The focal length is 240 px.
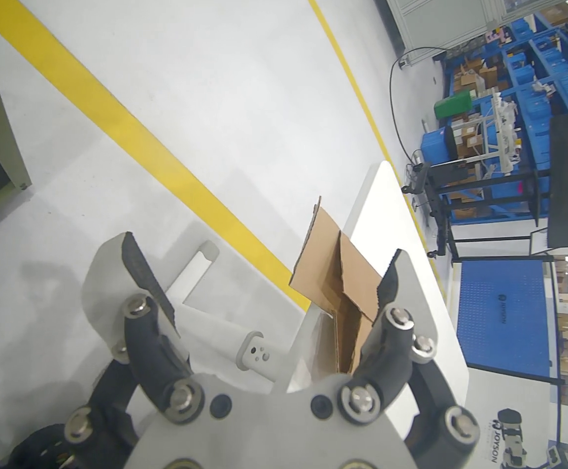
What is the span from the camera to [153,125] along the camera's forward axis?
704 millimetres

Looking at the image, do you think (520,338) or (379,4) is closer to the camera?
(379,4)

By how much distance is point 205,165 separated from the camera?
82.5cm

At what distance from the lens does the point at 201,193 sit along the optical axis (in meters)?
0.806

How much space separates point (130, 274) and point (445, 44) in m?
3.327

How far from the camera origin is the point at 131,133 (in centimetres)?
65.7

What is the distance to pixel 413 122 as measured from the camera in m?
2.707

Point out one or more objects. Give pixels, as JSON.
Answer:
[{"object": "carton", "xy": [335, 275]}]

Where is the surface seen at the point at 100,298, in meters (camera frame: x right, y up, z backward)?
(-0.068, -0.024, -0.082)

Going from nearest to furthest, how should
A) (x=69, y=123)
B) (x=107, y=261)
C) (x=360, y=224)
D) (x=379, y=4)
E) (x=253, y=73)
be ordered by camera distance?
(x=107, y=261), (x=360, y=224), (x=69, y=123), (x=253, y=73), (x=379, y=4)

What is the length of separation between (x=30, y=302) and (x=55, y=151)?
14.16 inches

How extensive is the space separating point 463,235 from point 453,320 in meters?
1.160

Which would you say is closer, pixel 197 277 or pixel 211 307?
pixel 197 277

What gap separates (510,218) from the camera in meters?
2.718

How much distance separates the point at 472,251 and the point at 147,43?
14.296 feet

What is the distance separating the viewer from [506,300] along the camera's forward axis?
2941mm

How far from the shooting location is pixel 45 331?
0.479 metres

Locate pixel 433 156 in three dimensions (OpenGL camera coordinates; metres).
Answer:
(1.734, 0.904, -2.760)
